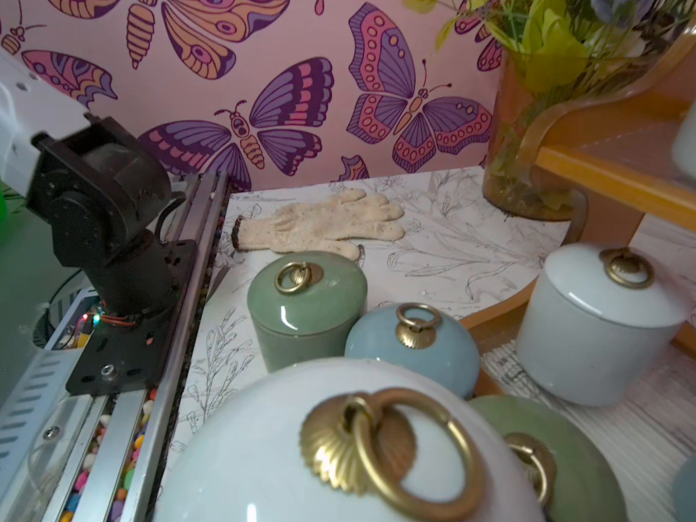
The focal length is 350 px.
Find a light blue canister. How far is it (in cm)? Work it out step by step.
Position in the image: (406, 335)
Edge pixels: (358, 320), (479, 364)
Apparent size = √((479 - 358)² + (364 - 320)²) = 129 px
Physical size ≈ 7.1 cm
Depth = focal length · physical size / apparent size = 350 · 7.1 / 129 = 19.3 cm
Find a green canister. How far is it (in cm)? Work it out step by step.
Position in the image: (307, 294)
Edge pixels: (251, 319), (366, 294)
Apparent size = √((366 - 251)² + (319 - 294)²) = 118 px
Physical size ≈ 7.4 cm
Depth = focal length · physical size / apparent size = 350 · 7.4 / 118 = 21.9 cm
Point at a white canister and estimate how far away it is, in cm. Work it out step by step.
Position in the image: (612, 305)
Edge pixels: (564, 398), (635, 251)
Apparent size = √((635 - 564)² + (398 - 251)²) = 163 px
Physical size ≈ 9.5 cm
Depth = focal length · physical size / apparent size = 350 · 9.5 / 163 = 20.4 cm
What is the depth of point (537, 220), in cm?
44.0
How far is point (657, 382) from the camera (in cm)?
26.2
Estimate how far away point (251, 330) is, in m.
0.325
